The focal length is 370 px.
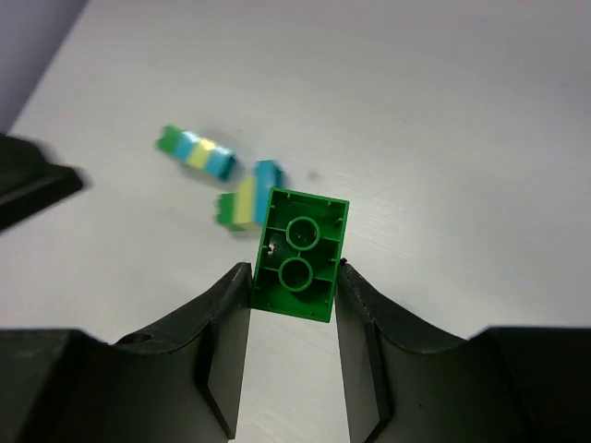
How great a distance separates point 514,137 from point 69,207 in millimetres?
509

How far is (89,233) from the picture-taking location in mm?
442

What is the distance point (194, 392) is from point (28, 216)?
0.625 feet

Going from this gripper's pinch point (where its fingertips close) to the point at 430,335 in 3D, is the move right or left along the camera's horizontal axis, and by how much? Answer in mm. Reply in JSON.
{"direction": "right", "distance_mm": 28}

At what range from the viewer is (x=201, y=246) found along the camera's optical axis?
0.39m

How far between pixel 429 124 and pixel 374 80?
7.7 cm

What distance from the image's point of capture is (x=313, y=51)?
1.356ft

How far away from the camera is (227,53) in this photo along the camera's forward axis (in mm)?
451

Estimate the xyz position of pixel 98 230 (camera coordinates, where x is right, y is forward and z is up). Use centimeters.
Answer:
(-23.5, 43.9, -1.2)

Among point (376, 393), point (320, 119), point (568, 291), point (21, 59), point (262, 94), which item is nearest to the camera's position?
point (376, 393)

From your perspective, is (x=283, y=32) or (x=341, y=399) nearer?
(x=341, y=399)

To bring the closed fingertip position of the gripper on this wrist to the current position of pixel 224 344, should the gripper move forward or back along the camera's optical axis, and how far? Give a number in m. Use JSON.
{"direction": "back", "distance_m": 0.058}

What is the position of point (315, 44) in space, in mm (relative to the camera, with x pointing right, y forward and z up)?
(26, 415, 201)

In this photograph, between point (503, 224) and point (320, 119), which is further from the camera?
point (320, 119)

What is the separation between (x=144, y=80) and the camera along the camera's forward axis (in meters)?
0.48

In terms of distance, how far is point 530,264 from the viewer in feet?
0.97

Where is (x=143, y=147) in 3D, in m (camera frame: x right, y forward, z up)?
(-0.185, 0.452, 0.091)

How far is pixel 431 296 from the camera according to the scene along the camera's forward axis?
0.31 meters

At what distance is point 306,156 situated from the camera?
0.38 metres

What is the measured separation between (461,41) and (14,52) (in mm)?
631

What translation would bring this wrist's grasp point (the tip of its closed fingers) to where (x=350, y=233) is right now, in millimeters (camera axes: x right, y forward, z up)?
(55, 197, 8)

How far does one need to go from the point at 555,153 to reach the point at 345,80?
209 millimetres

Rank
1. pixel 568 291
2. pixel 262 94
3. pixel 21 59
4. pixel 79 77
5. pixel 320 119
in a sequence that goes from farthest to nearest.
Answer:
pixel 21 59 → pixel 79 77 → pixel 262 94 → pixel 320 119 → pixel 568 291

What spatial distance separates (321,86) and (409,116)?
102 millimetres

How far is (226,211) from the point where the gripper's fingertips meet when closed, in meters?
0.22

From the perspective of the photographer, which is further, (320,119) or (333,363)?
(320,119)

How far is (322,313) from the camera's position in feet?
0.46
